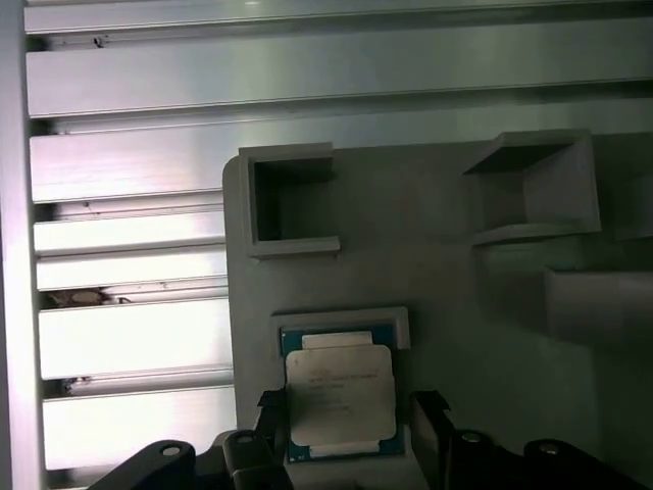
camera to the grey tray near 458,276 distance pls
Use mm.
179 mm.

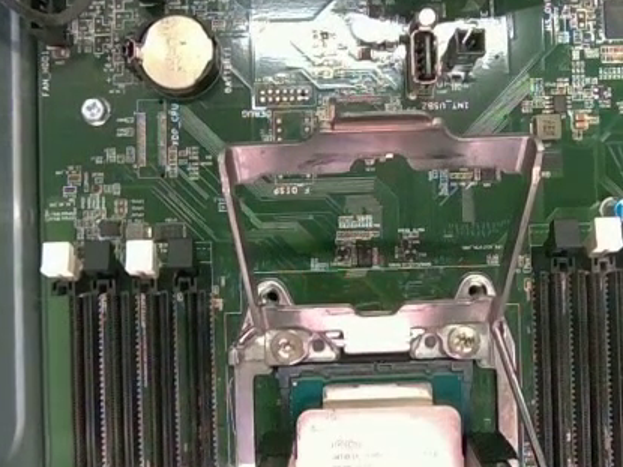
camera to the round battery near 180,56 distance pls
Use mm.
160 mm.

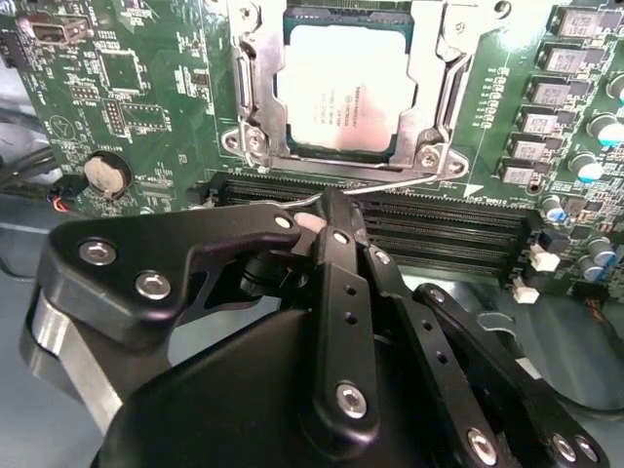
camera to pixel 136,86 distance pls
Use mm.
162 mm.

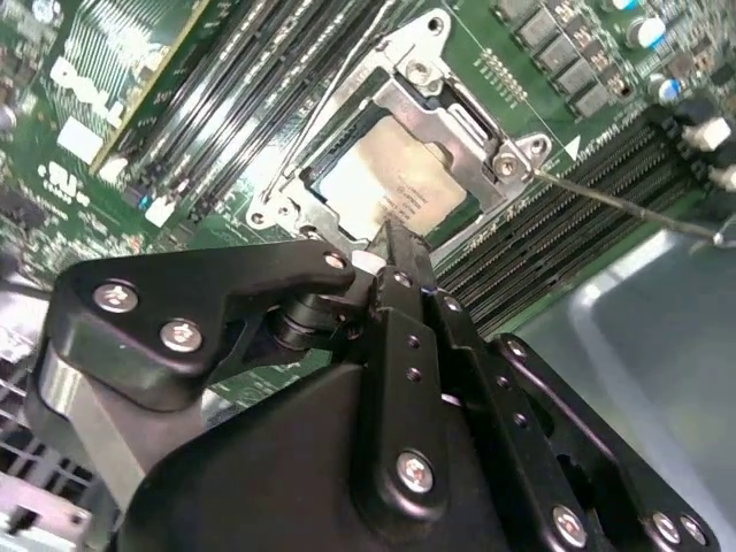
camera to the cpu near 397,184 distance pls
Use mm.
168 mm.

